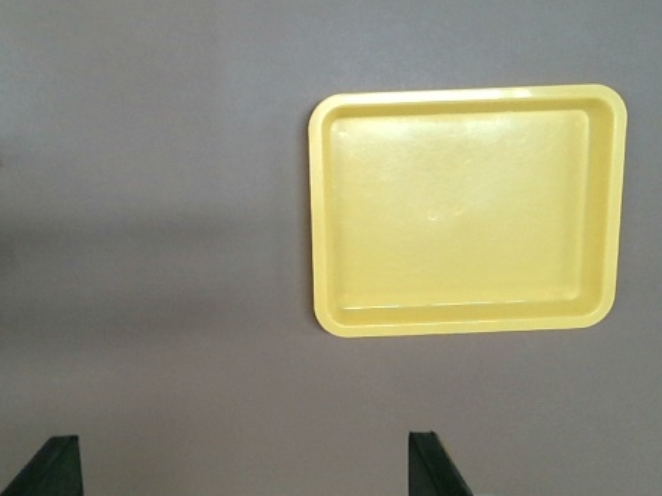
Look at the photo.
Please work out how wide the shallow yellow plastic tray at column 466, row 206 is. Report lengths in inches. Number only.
13.0
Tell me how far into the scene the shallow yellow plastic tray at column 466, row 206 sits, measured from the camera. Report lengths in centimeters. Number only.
62.0
